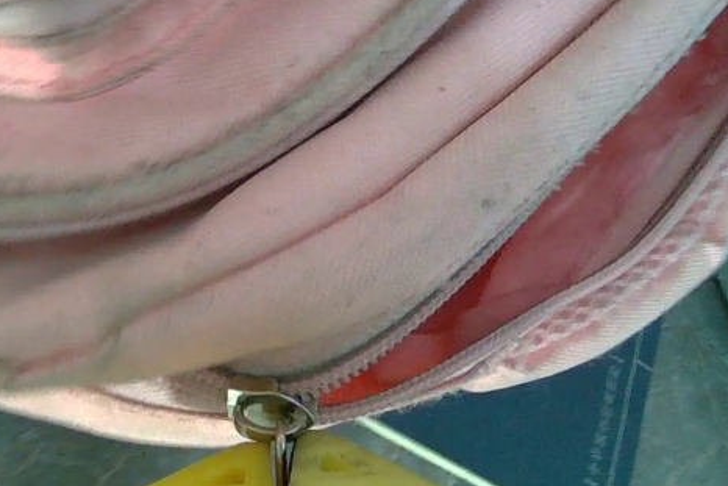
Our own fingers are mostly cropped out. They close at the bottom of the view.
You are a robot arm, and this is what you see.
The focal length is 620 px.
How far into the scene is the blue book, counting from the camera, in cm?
20.5cm
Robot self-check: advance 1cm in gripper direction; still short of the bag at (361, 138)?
yep
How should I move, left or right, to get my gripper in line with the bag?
right
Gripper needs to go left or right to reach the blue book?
right
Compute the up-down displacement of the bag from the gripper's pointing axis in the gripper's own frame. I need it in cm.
up by 4.4cm
